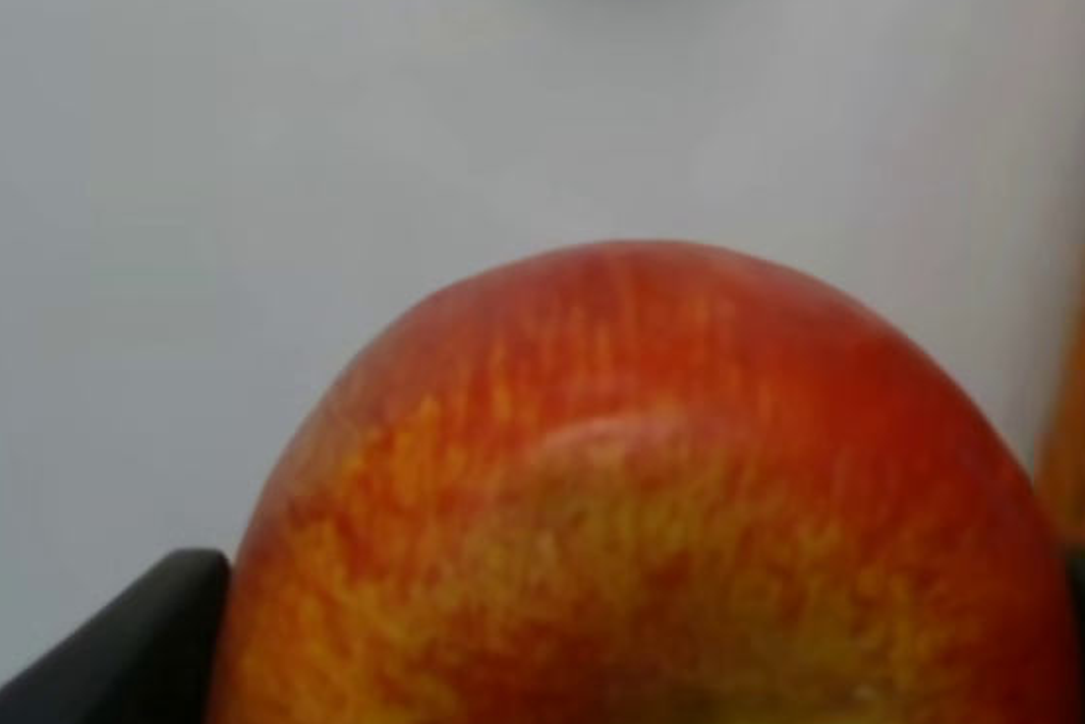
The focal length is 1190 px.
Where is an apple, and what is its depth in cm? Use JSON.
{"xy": [639, 492], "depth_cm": 8.6}
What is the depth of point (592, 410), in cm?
8.8
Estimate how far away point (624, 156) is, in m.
0.244
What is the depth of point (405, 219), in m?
0.247
